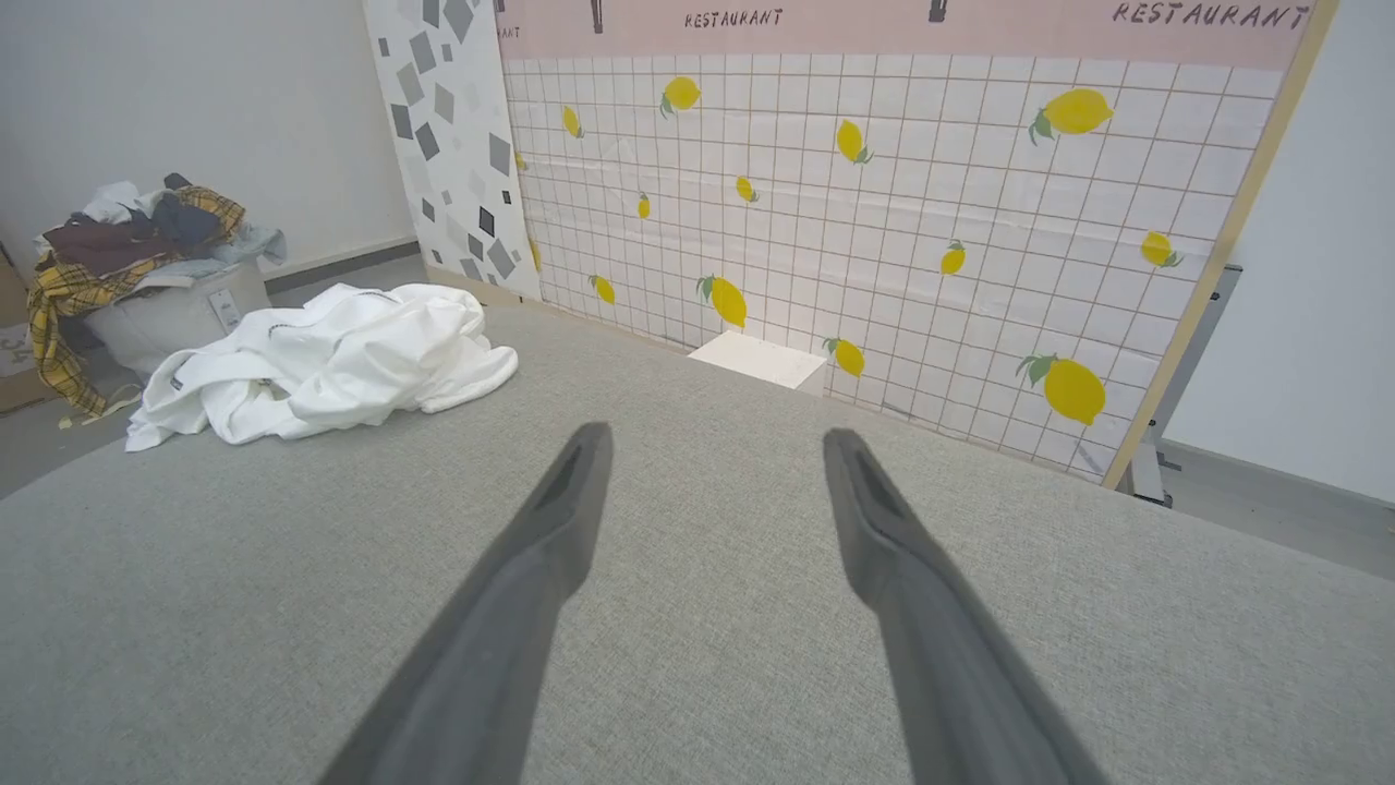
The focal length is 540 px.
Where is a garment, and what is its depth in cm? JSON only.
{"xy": [328, 365], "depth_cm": 36.8}
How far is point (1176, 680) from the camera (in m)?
0.231
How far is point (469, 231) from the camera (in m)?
1.436
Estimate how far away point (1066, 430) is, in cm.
78.7
